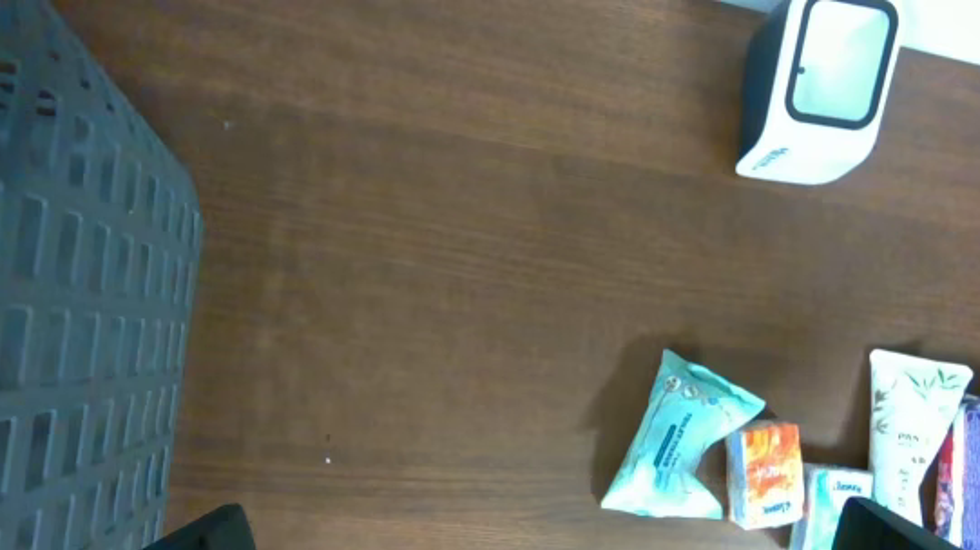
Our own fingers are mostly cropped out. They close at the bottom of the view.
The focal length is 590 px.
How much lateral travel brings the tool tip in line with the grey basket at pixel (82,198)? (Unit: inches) Close to 6.9 in to the left.
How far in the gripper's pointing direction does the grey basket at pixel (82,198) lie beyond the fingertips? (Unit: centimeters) 14.8 cm more.
